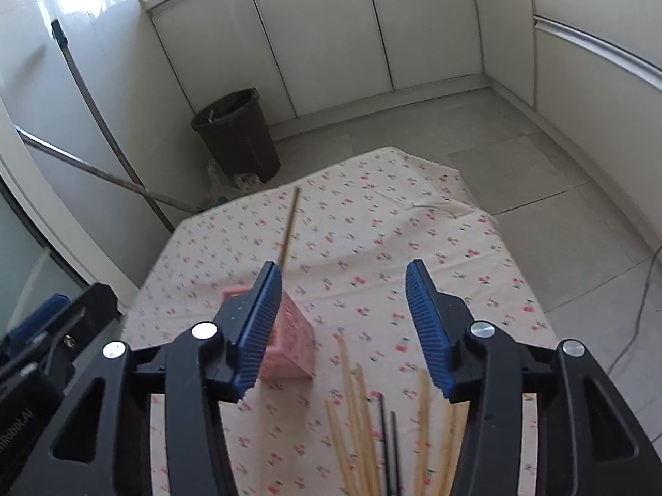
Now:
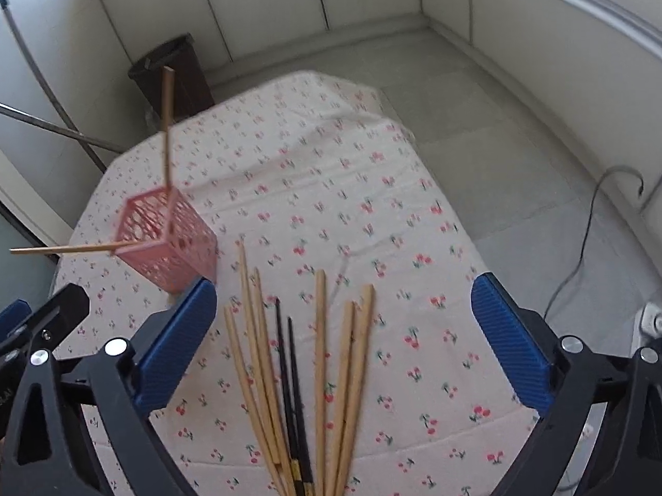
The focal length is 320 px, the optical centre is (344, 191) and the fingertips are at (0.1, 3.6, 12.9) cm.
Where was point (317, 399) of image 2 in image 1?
[417, 482]
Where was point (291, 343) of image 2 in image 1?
[394, 434]
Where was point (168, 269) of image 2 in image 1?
[271, 366]
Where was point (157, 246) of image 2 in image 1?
[270, 353]
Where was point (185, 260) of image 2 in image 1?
[292, 360]
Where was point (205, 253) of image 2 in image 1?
[305, 347]
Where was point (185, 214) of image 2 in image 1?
[291, 314]
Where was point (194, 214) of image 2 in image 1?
[295, 311]
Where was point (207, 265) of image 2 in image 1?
[307, 359]
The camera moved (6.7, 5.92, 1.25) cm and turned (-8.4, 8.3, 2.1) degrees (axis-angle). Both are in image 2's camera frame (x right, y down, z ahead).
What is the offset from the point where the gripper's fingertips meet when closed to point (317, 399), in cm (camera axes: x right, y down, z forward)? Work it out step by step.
Same point in image 1: (417, 482)
Lens distortion: too large to triangulate
Depth by eye ≈ 22.3 cm
Right of the camera ≈ -2.2 cm
Down from the camera ≈ 17.2 cm
Offset = (right, down, depth) - fingertips = (-2.2, 17.2, 22.3) - (0.1, 3.6, 12.9) = (-2.3, 13.6, 9.4) cm
Is that point where the fingertips would close? no
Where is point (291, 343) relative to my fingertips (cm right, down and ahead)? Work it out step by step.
Same point in image 1: (394, 434)
Lens distortion: too large to triangulate
Depth by eye ≈ 26.3 cm
Right of the camera ≈ -4.8 cm
Down from the camera ≈ 13.7 cm
Offset = (right, down, depth) - fingertips = (-4.8, 13.7, 26.3) - (0.1, 3.6, 12.9) = (-4.9, 10.1, 13.4) cm
Is that point where the fingertips would close? no
